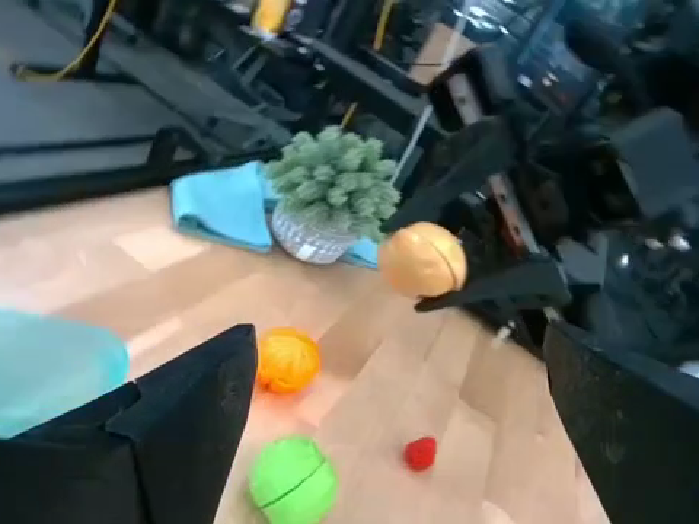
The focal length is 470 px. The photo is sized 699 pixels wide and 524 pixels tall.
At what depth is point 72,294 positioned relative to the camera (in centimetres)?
33.1

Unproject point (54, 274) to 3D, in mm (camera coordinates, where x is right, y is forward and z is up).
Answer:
(-213, 337, -9)

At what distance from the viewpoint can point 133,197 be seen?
46.6 cm

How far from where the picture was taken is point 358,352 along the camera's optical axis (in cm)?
44.9

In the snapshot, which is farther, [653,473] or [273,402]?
[273,402]

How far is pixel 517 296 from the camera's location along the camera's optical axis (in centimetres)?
28.1

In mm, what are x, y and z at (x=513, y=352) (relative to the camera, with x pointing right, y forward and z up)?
(214, 616, -119)

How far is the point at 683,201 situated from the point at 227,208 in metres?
0.414

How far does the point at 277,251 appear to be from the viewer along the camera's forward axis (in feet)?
1.715

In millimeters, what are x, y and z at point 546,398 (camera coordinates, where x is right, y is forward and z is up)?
(39, 93, -27)

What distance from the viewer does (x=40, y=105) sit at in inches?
85.49

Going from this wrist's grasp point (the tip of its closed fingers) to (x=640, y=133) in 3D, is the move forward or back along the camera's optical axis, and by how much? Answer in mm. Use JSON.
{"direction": "forward", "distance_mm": 112}

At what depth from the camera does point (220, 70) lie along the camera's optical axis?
138.80 inches

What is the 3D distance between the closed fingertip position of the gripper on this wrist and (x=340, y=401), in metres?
0.290

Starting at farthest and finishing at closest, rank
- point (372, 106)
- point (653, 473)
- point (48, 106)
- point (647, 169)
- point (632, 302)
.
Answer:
1. point (632, 302)
2. point (48, 106)
3. point (372, 106)
4. point (647, 169)
5. point (653, 473)

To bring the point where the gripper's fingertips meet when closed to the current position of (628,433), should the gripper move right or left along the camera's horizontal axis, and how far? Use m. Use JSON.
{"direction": "right", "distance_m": 0.032}

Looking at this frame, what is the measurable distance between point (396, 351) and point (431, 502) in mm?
162

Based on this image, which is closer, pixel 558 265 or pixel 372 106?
pixel 558 265

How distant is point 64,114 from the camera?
7.302 feet

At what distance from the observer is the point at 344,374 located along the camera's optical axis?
41.2 centimetres

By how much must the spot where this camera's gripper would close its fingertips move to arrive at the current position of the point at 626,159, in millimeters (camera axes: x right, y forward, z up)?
(122, 113, 69)

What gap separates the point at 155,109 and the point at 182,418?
3087mm

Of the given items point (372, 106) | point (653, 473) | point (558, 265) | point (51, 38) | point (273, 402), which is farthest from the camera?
point (51, 38)

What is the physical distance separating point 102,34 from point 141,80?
0.734 m

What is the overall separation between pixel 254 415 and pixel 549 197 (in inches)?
9.39

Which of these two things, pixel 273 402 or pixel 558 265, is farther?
pixel 273 402

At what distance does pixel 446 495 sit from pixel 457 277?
0.208 metres
